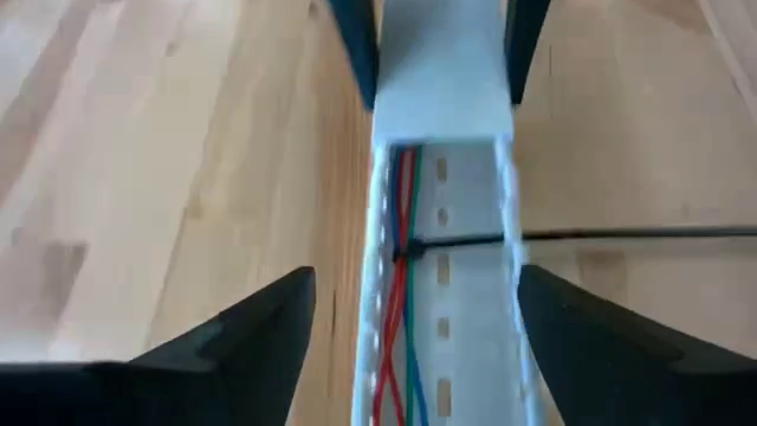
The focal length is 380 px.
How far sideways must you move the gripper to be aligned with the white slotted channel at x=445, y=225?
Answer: 20mm right
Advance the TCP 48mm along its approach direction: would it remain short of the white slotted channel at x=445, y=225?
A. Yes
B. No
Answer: A
